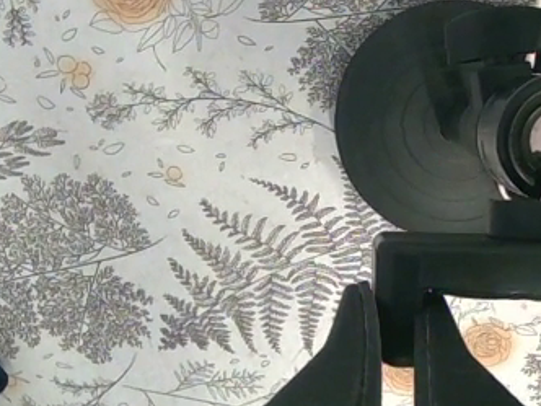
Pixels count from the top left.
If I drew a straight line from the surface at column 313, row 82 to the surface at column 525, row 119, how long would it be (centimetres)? 22cm
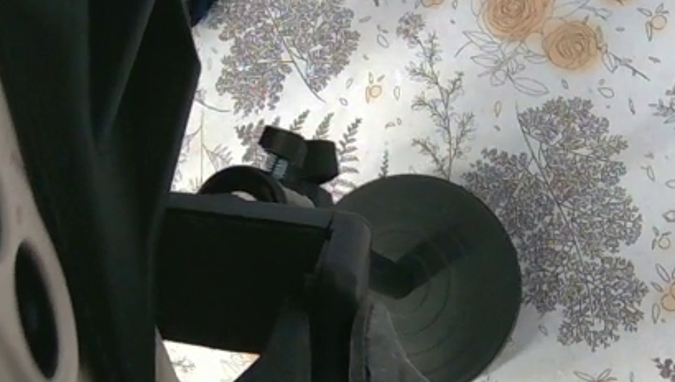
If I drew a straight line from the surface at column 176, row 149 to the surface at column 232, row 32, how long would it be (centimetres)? 37cm
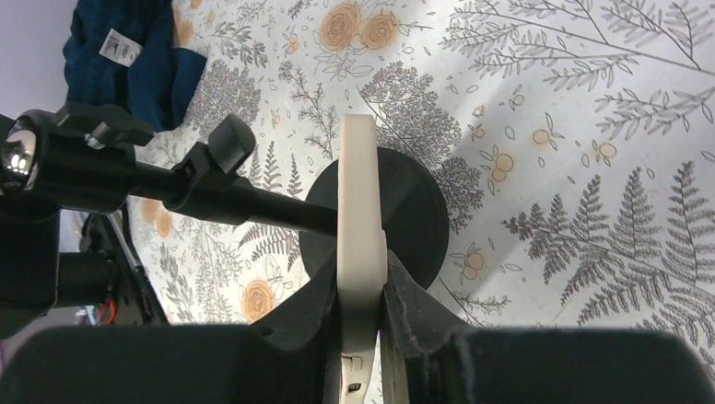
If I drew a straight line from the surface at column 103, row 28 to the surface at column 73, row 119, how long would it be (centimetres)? 44cm
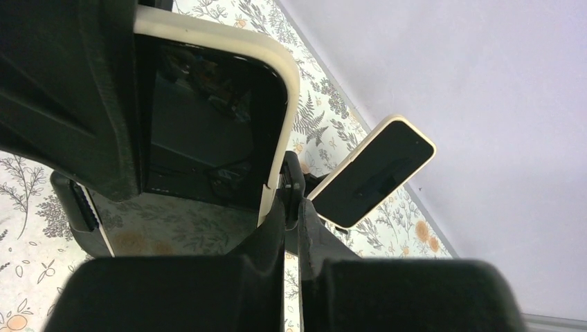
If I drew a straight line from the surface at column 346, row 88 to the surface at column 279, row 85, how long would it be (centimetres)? 51cm
